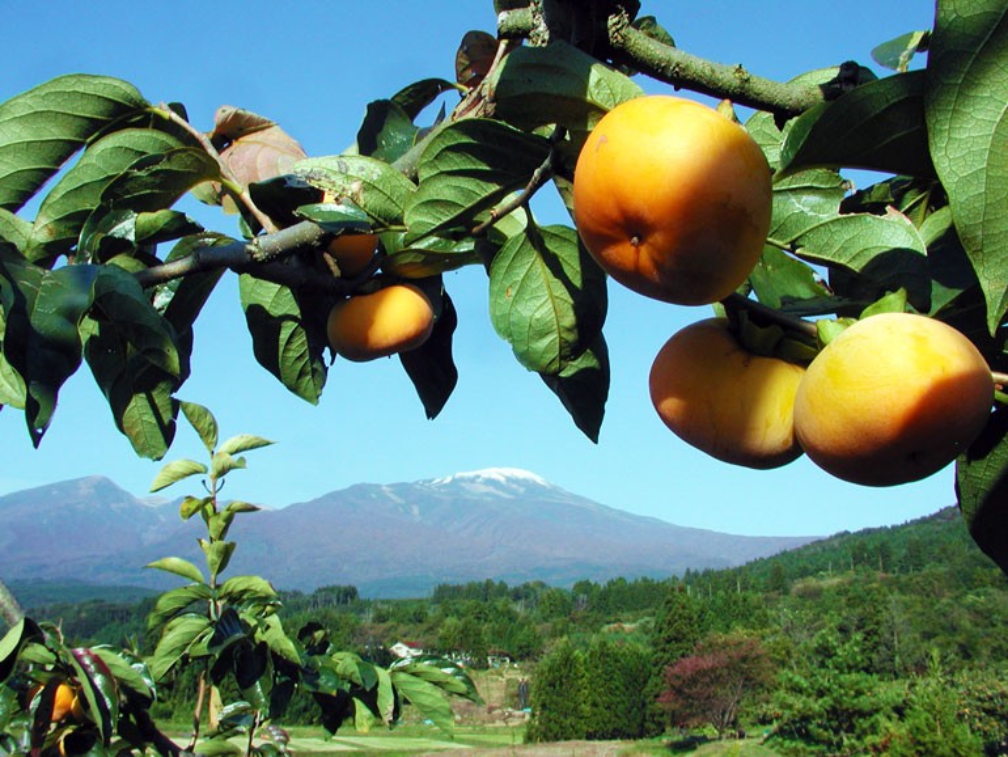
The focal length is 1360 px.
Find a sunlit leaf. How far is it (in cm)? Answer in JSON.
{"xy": [864, 130], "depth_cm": 53.4}
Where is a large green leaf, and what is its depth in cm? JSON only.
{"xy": [118, 184], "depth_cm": 74.4}
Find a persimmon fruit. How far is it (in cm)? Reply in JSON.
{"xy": [673, 199], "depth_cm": 55.2}
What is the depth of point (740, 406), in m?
0.64
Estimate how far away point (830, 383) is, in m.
0.58
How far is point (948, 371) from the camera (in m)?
0.56
